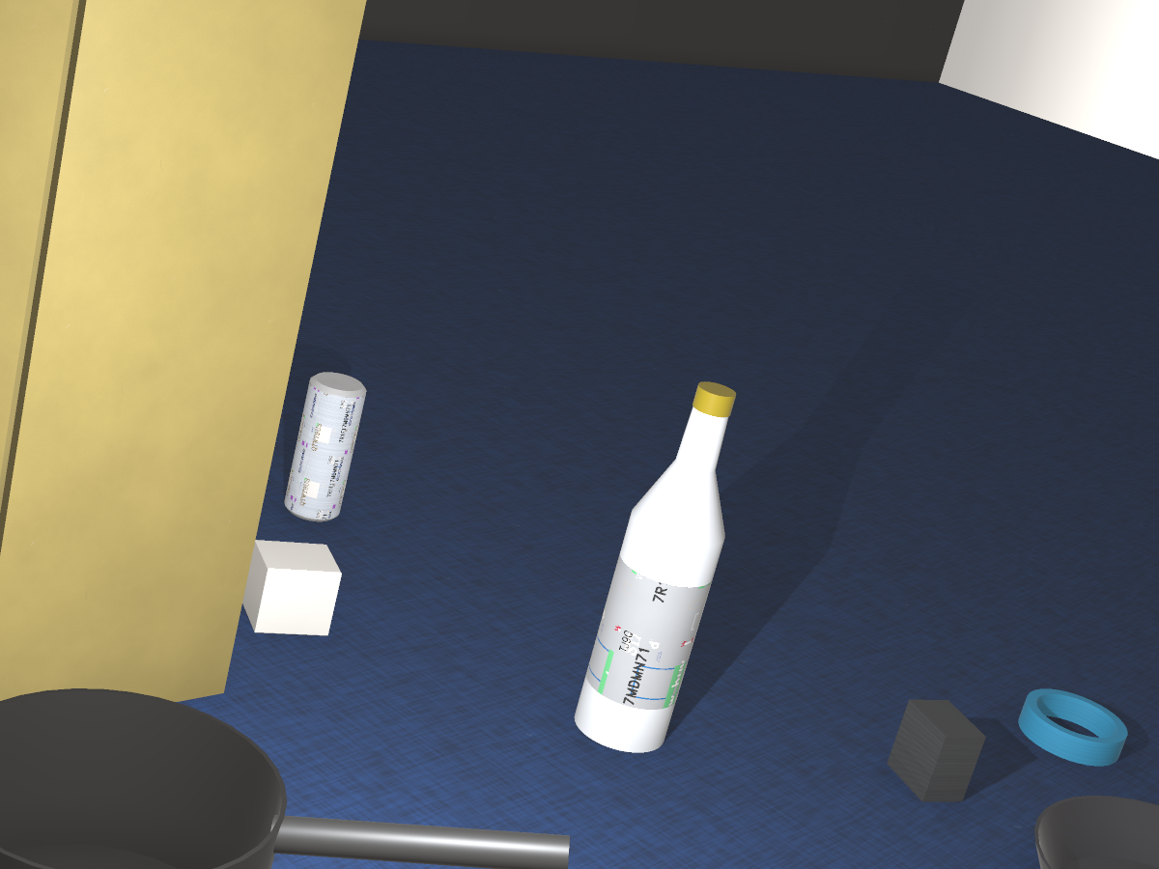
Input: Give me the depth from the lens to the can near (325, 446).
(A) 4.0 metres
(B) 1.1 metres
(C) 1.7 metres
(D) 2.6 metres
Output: (C) 1.7 metres
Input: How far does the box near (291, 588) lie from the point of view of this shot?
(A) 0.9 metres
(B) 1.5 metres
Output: (B) 1.5 metres
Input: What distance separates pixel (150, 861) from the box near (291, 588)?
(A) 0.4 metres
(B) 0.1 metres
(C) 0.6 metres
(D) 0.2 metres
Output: (A) 0.4 metres
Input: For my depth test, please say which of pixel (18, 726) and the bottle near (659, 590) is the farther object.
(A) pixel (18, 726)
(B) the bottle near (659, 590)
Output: (B) the bottle near (659, 590)
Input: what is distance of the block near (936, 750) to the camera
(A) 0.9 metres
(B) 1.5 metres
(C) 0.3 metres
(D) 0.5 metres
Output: (B) 1.5 metres
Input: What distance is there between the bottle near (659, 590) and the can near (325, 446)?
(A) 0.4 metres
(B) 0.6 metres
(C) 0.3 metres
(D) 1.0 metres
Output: (A) 0.4 metres
